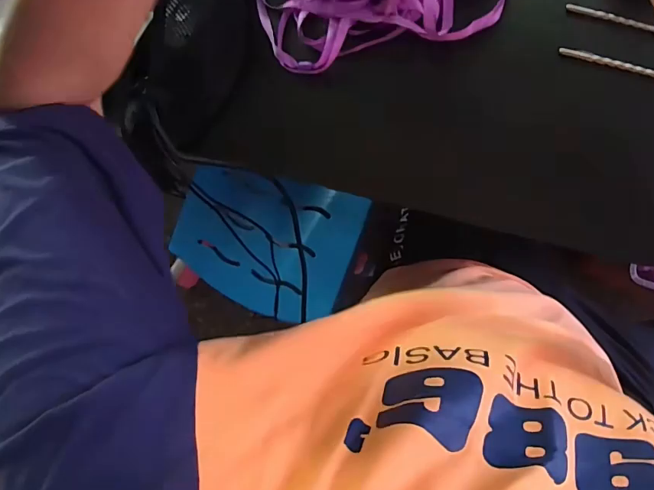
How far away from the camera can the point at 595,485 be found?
0.643 ft

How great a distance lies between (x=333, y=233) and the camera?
0.793 m

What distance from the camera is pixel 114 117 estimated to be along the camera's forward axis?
1.480 ft

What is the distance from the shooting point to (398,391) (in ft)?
0.746

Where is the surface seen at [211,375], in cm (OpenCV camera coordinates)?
(-5.0, 5.4, 18.8)

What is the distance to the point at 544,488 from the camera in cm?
18.3

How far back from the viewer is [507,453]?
0.203 metres

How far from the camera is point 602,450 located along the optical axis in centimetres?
21.8

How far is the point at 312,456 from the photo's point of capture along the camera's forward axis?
0.600 ft

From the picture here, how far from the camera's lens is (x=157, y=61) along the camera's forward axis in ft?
1.461
